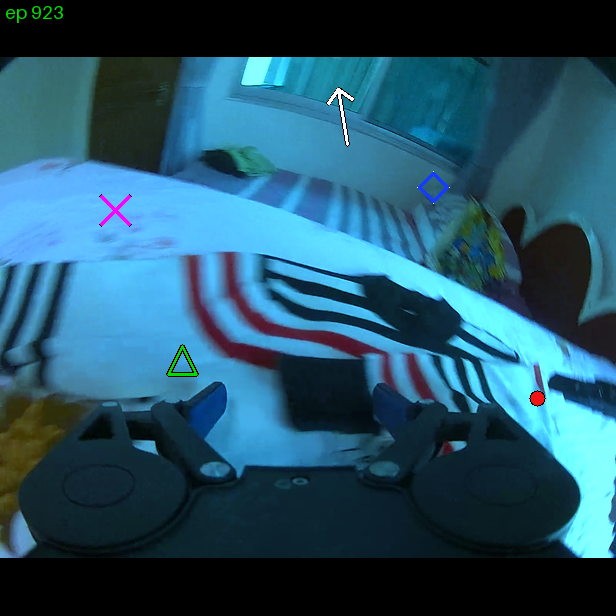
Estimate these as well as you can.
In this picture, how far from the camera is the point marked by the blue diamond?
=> 63.9 inches
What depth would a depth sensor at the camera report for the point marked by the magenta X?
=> 13.1 inches
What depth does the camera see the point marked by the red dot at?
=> 11.2 inches
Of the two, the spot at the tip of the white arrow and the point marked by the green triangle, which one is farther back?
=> the spot at the tip of the white arrow
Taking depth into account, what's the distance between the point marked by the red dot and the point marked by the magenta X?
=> 26.0 inches
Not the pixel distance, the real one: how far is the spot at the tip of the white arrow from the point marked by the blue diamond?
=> 36.1 inches
